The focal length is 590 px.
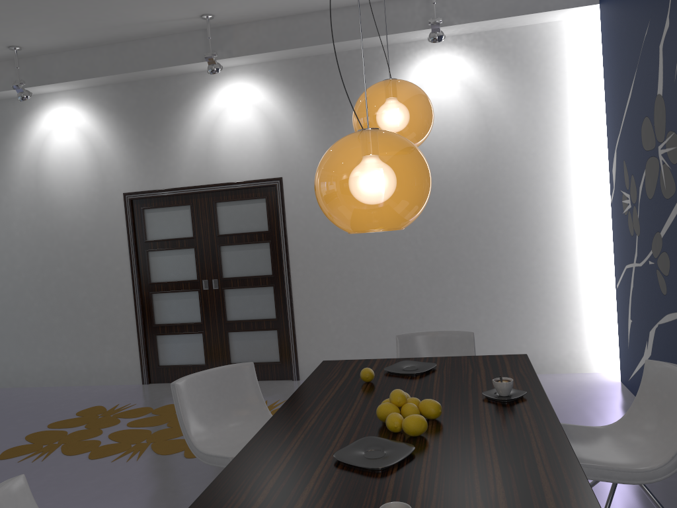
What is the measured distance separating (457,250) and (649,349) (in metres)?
1.89

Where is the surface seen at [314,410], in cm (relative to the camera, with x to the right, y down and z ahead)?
(-10, 66, 247)

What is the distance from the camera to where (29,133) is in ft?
21.0

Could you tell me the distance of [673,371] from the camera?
8.52 ft

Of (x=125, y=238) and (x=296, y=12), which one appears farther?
(x=125, y=238)

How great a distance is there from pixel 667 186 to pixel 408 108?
2119 mm

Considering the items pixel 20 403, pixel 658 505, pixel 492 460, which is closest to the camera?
pixel 492 460

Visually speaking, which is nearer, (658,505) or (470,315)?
(658,505)

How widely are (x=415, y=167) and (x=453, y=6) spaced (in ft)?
13.2

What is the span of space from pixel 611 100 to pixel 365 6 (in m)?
2.26

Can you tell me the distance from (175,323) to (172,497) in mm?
2879

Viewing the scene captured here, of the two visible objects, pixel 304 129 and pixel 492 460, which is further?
pixel 304 129

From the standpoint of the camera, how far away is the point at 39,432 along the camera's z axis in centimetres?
495

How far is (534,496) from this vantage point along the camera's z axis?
1.59m

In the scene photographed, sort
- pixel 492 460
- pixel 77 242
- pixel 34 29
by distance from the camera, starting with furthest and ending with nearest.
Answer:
pixel 77 242, pixel 34 29, pixel 492 460

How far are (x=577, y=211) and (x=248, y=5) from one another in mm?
3443

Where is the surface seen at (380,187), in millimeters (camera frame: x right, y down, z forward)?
(116, -184, 1624)

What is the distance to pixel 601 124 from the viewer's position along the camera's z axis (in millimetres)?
5231

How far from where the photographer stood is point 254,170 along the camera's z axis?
590 centimetres

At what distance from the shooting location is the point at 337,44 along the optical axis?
542cm

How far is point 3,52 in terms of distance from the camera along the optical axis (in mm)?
5779

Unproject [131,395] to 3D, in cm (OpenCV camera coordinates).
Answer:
(-208, 143, 589)

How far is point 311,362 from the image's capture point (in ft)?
19.4
